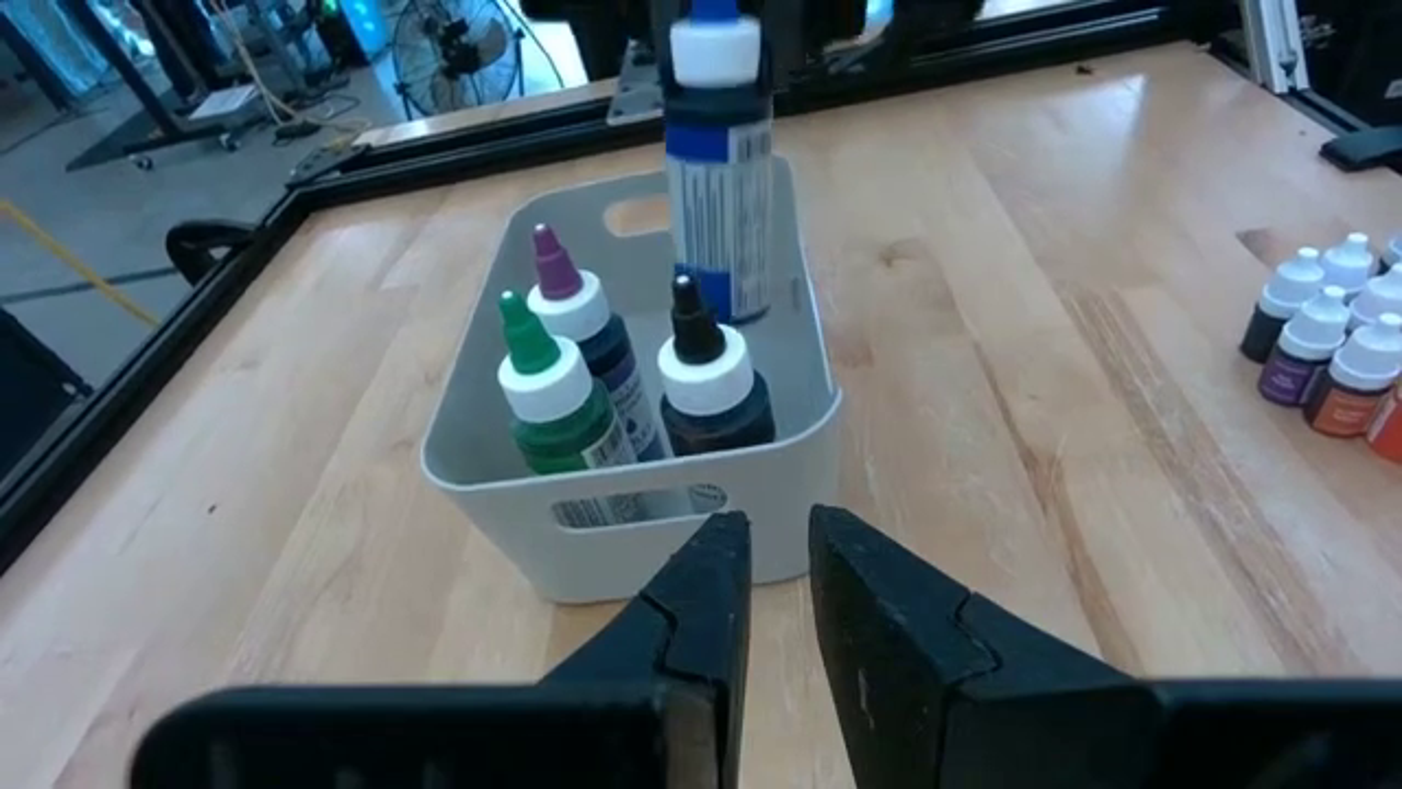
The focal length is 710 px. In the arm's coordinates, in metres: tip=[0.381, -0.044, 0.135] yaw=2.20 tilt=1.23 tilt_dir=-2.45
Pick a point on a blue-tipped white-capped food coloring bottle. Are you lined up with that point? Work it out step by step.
Blue-tipped white-capped food coloring bottle: at (719, 187)
Going straight down, the gripper lands: below the image
Gap right in the image: about -0.007 m
Gap up in the image: about 0.141 m
Image right, in the arm's axes = (cos(yaw), sin(yaw)) = (cos(2.20), sin(2.20)) = (-0.589, 0.808)
Image up, in the arm's axes = (-sin(yaw), cos(yaw)) = (-0.808, -0.589)
Move = gap right * image right + gap up * image up = -0.007 * (-0.589, 0.808) + 0.141 * (-0.808, -0.589) = (-0.110, -0.089) m
Goal = tip + move = (0.381, -0.044) + (-0.110, -0.089) = (0.271, -0.133) m
Distance to move = sqrt((-0.110)^2 + (-0.089)^2) = 0.141 m
Lined up (within 0.02 m)? 0.141 >= 0.02, so no
